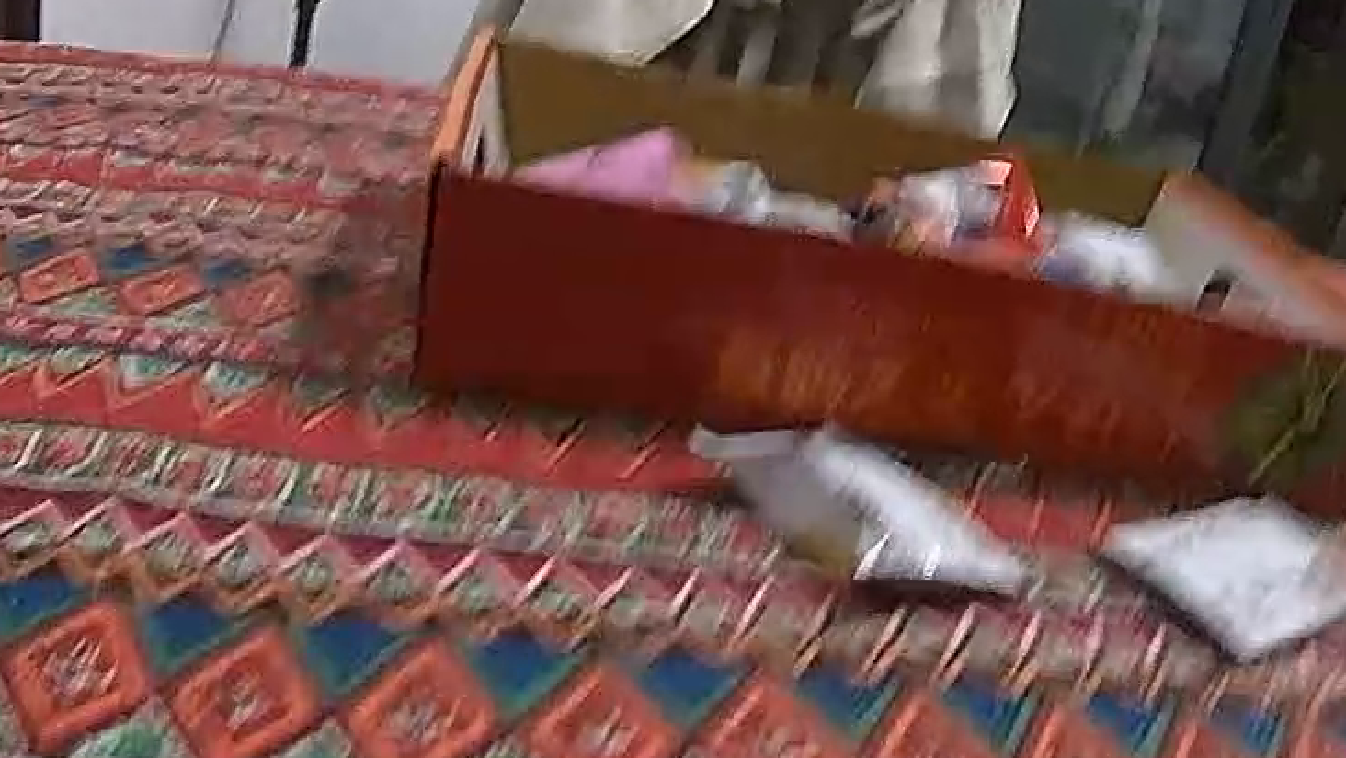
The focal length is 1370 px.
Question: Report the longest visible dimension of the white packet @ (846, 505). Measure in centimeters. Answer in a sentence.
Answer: I'd guess 8.8 cm.

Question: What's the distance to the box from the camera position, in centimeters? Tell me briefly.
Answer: Estimated at 37.6 cm.

